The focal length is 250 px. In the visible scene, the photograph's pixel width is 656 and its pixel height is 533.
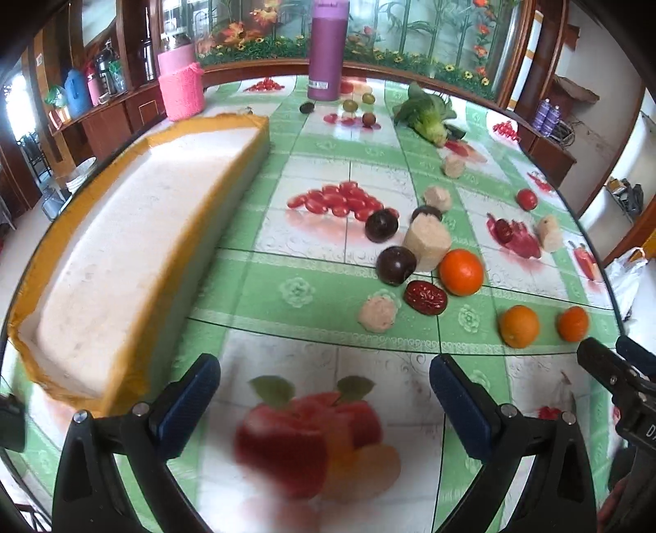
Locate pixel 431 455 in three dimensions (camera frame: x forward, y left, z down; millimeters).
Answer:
(109, -62, 99)

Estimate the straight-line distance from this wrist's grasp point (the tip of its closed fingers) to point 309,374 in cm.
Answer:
1.8

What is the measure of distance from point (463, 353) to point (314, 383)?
0.329 ft

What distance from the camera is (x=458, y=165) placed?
0.804 ft

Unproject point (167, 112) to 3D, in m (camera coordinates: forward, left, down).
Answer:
(0.313, 0.286, -0.310)

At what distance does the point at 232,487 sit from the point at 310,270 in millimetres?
146

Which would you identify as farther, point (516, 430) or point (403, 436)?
point (403, 436)

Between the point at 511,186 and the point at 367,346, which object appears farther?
the point at 511,186

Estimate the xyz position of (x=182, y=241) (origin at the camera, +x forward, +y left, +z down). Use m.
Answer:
(0.117, 0.075, -0.022)

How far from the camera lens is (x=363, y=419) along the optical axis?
0.121 meters

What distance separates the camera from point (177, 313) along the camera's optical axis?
0.415 ft

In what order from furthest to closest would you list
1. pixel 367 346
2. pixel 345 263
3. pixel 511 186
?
pixel 511 186, pixel 345 263, pixel 367 346

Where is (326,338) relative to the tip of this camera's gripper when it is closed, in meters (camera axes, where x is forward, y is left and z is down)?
(0.016, -0.002, -0.002)

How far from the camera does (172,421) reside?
6.2cm

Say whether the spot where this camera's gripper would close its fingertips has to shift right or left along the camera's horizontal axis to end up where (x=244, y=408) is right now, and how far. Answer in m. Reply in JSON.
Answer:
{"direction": "left", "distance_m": 0.042}

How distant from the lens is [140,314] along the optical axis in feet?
0.302

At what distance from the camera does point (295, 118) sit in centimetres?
31.9

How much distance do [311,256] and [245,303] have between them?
5.7 cm

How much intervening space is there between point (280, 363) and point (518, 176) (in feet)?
1.527

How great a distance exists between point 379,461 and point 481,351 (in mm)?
101

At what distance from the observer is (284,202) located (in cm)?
20.7

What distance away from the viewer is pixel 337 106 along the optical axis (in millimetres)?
363

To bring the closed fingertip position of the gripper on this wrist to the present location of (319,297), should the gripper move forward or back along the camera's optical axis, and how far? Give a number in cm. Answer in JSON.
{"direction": "forward", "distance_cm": 3.0}

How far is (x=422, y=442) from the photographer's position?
0.374 feet

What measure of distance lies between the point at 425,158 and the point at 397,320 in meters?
0.240

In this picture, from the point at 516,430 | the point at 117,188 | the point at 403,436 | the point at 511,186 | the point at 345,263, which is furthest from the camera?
the point at 511,186

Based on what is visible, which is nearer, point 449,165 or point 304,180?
point 304,180
